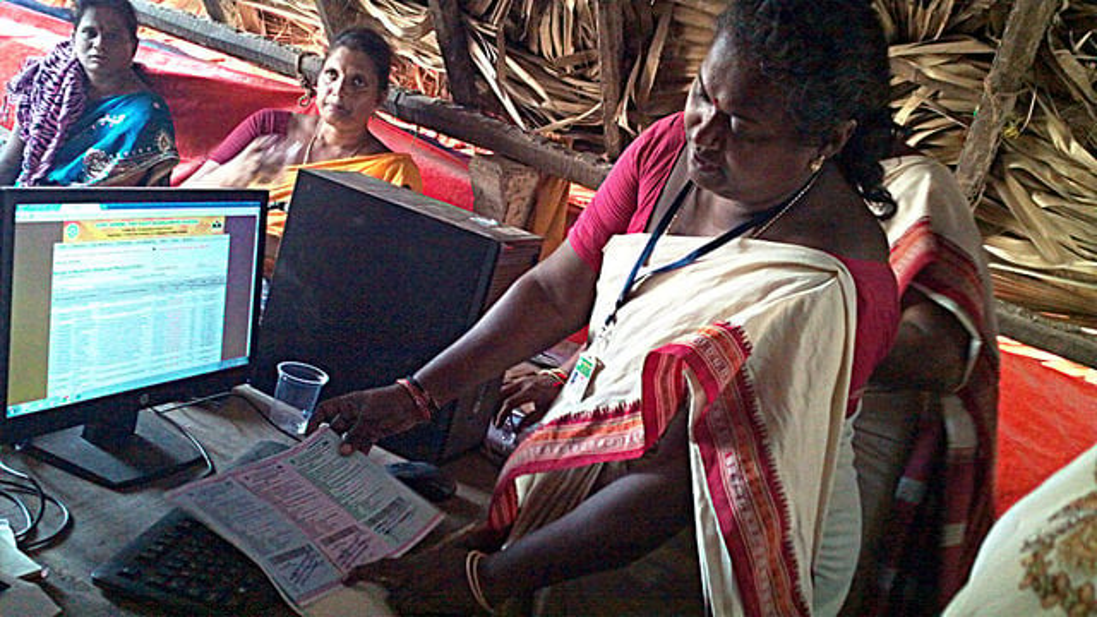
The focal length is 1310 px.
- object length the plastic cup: 0.3 ft
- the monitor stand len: 0.7 ft
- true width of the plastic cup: 0.2 ft
